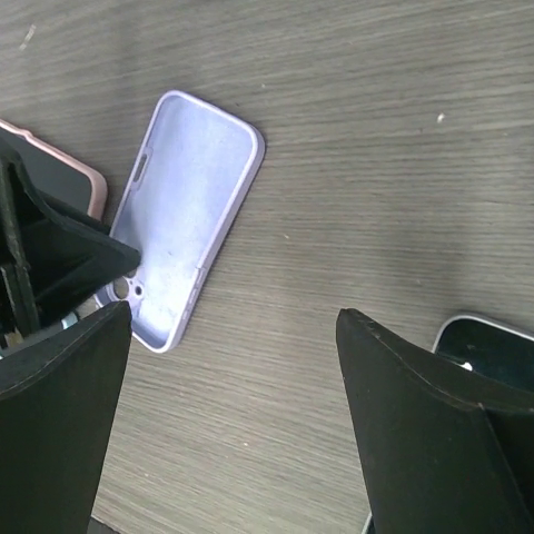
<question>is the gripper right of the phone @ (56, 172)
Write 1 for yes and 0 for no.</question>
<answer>1</answer>
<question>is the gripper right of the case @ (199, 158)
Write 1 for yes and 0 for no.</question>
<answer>1</answer>
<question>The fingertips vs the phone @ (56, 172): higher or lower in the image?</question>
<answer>Lower</answer>
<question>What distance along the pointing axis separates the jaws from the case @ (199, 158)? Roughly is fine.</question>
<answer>About 5 in</answer>
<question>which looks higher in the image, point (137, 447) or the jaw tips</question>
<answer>The jaw tips</answer>
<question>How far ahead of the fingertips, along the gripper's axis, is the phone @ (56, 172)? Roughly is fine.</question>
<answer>About 7 in</answer>
